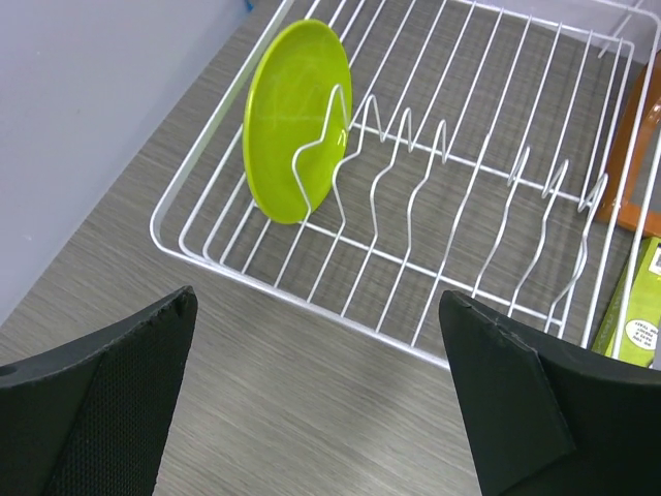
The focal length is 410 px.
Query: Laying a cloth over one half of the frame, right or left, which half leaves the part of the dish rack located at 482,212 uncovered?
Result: left
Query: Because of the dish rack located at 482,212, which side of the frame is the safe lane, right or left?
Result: left
